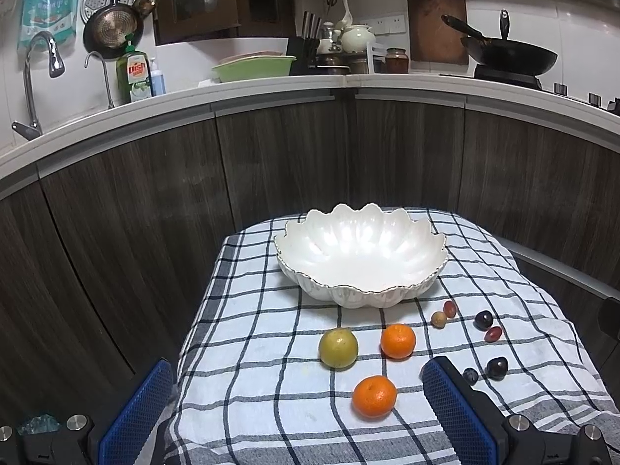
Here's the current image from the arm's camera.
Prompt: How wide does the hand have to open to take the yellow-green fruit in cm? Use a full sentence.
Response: The yellow-green fruit measures 4.7 centimeters across.

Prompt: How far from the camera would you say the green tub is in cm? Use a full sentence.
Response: The green tub is at a depth of 88.8 centimeters.

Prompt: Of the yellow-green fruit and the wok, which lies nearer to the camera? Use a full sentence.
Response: Comparing how far the yellow-green fruit and the wok are from the camera, the nearer is the yellow-green fruit.

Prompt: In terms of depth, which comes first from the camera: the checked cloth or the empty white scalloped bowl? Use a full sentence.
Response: Of the checked cloth and the empty white scalloped bowl, the one in front from the camera's view is the checked cloth.

